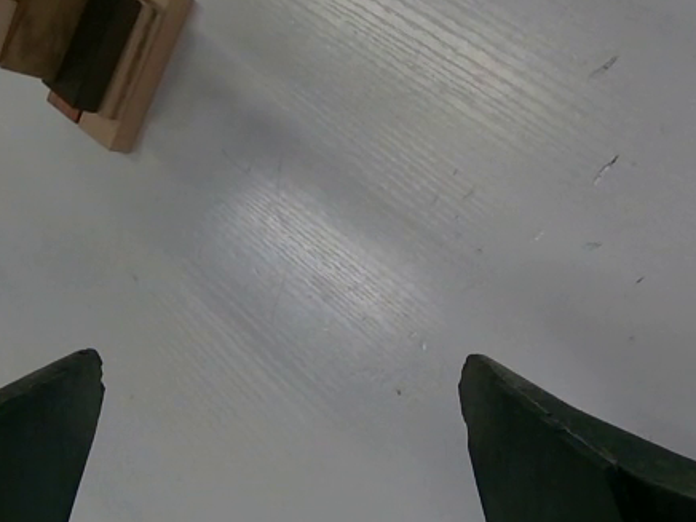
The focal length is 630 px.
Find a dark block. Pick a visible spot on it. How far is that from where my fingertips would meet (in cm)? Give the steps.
Where the fingertips would meet: at (279, 366), depth ≈ 14.9 cm
Dark block: at (109, 16), depth ≈ 29.1 cm
Forward = object depth - fingertip depth = 29.1 - 14.9 = 14.2 cm
Right of the fingertips ≈ -8.5 cm
Down from the fingertips ≈ -14.6 cm
Total distance = √(forward² + right² + down²) = √(14.2² + (-8.5)² + (-14.6)²) = 22.1 cm
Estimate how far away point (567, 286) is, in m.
0.24
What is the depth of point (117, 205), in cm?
35.4
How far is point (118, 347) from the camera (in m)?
0.36
